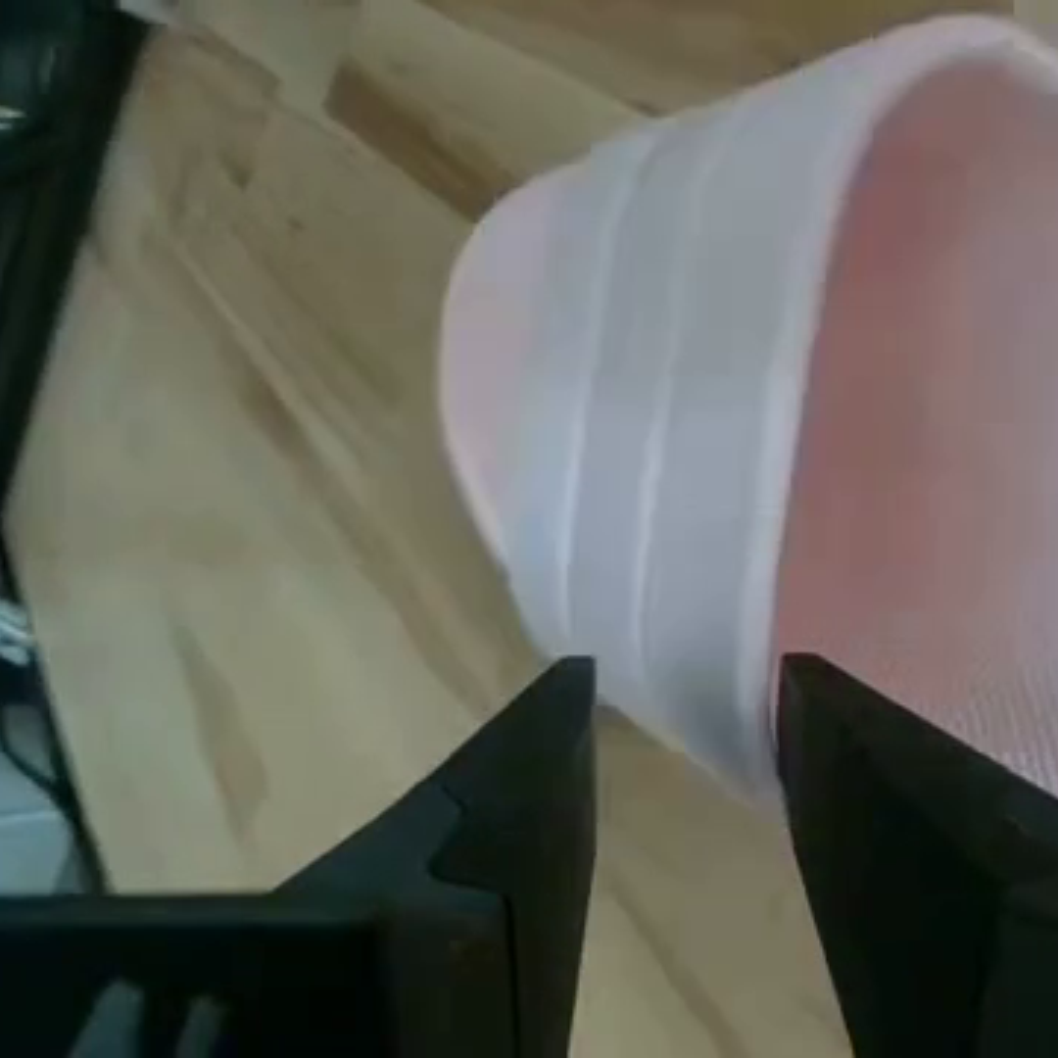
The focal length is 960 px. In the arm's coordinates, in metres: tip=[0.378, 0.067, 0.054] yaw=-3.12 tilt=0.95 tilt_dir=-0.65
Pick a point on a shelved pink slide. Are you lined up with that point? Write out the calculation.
Shelved pink slide: at (985, 386)
Spot straight below the gripper: (710, 693)
Offset right in the image ≈ 0.010 m
Offset up in the image ≈ 0.047 m
Image right, in the arm's axes = (cos(yaw), sin(yaw)) = (cos(-3.12), sin(-3.12)) = (-1.000, -0.022)
Image up, in the arm's axes = (-sin(yaw), cos(yaw)) = (0.022, -1.000)
Move = offset right × image right + offset up × image up = 0.010 × (-1.000, -0.022) + 0.047 × (0.022, -1.000) = (-0.009, -0.047) m
Goal = tip + move = (0.378, 0.067) + (-0.009, -0.047) = (0.369, 0.020) m
Length of the move = √((-0.009)² + (-0.047)²) = 0.048 m
Lined up (within 0.02 m)? 0.048 ≥ 0.02, so no
